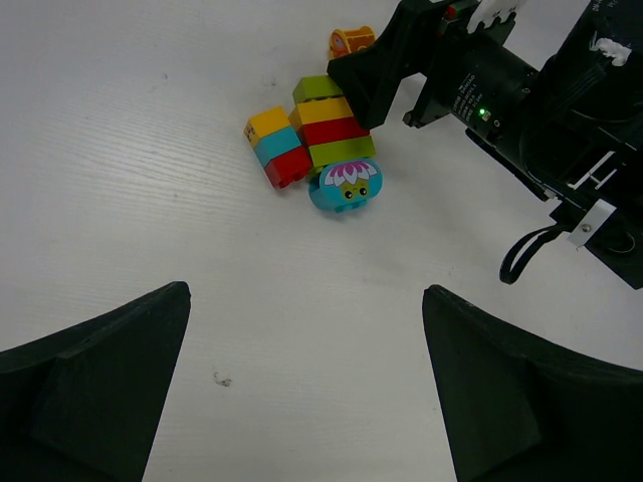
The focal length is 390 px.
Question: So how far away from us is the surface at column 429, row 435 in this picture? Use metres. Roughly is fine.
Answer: 0.39m

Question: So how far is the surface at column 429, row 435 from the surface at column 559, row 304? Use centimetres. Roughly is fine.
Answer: 22cm

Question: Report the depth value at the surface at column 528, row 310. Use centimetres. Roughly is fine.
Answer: 45cm

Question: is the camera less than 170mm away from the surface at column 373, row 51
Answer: no

